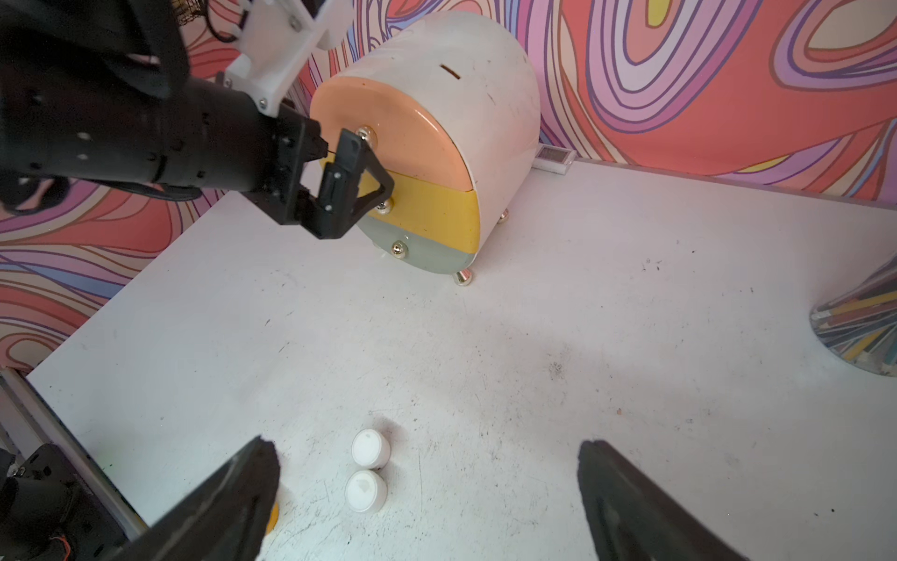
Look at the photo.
> How far are the gripper fingertips from the peach drawer near [388, 131]? Report lengths in cm. Answer in JSON.
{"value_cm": 28.4}
> how much do we shift the wrist sideways to center the fingers on the grey-green drawer near [431, 254]
Report lengths in cm. Answer in JSON. Positive means left.
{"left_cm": 0.5}
> Report the depth value at the yellow drawer near [436, 213]. Report lengths in cm. Answer in JSON.
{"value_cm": 34.6}
> Say the depth of the grey-green drawer near [431, 254]. Report lengths in cm. Answer in JSON.
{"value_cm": 40.6}
